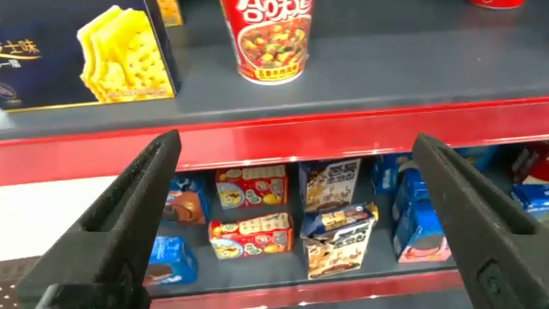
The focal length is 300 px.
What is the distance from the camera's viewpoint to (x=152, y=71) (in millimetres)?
257

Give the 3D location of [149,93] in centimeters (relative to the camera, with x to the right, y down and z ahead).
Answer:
(-11.3, -5.6, 27.1)

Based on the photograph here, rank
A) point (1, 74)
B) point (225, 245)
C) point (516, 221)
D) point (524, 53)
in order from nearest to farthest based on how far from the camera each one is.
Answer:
point (516, 221)
point (1, 74)
point (524, 53)
point (225, 245)

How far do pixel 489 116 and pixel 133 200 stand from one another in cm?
28.8

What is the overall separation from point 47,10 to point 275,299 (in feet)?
1.721

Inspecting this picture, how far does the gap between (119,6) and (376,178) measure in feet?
1.907

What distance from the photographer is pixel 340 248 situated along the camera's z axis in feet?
1.623

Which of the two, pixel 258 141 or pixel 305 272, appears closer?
pixel 258 141

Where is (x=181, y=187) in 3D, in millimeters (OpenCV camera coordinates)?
(-184, 65, 587)

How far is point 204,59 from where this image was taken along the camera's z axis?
32.4 cm

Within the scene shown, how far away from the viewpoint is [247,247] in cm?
55.5

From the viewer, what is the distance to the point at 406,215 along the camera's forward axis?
53.7 cm

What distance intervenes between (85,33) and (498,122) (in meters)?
0.348

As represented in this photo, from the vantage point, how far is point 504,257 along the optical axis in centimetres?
7.4

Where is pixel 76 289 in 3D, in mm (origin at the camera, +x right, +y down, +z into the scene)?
(-42, 28, 62)

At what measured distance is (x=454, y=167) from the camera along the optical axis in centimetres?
10.2

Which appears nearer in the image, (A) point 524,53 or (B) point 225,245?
(A) point 524,53

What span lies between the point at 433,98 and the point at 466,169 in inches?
7.44

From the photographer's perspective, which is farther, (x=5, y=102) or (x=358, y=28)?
(x=358, y=28)

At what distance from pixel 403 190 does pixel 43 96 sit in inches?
22.28

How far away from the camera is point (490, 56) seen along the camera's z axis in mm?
307

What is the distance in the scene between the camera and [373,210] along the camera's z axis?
1.559 ft

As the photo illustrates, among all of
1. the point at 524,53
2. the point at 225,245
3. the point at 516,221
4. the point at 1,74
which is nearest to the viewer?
the point at 516,221
